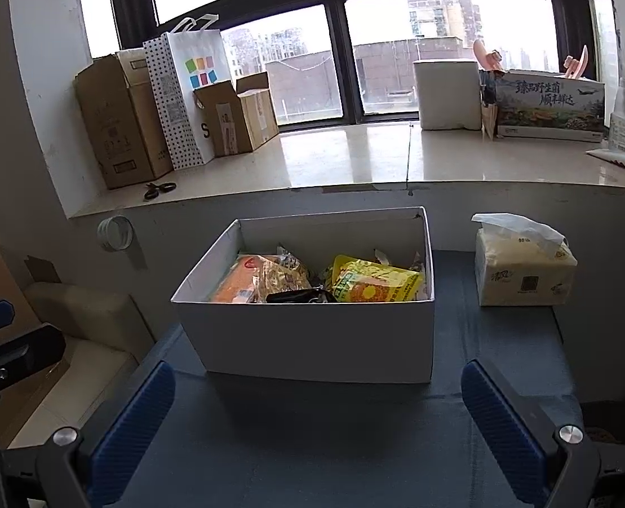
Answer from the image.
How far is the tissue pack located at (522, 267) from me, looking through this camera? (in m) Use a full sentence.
Seen from the camera, the tissue pack located at (522, 267) lies at a depth of 0.385 m.
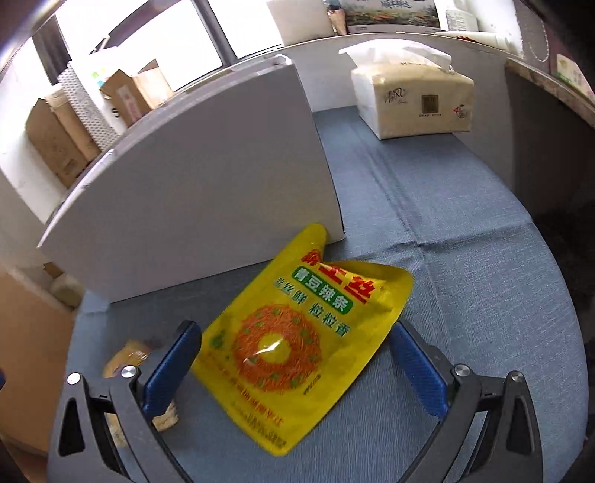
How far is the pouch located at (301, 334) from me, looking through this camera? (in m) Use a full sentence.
Seen from the camera, the pouch located at (301, 334) lies at a depth of 0.114 m.
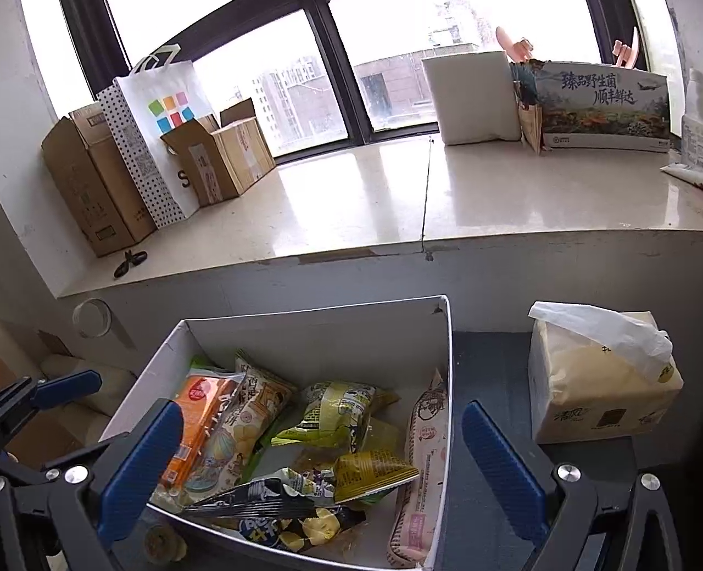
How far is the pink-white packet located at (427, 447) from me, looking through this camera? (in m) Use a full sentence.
Seen from the camera, the pink-white packet located at (427, 447) lies at a depth of 0.230 m.
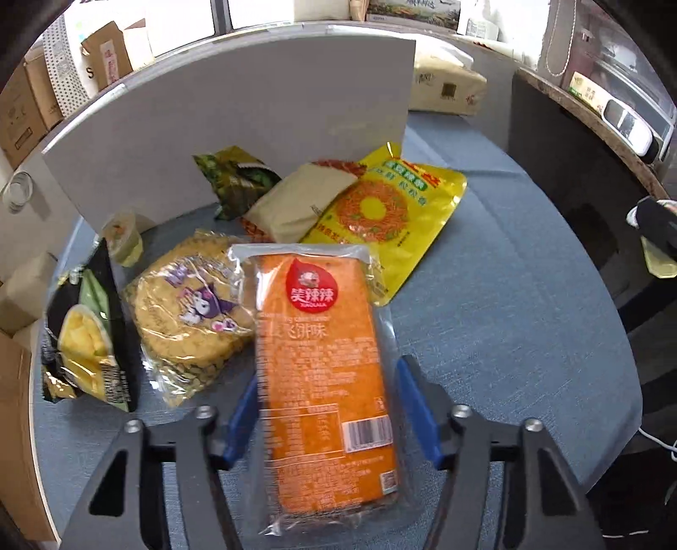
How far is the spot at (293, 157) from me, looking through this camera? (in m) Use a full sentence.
Seen from the camera, the spot at (293, 157) lies at a depth of 0.178 m.
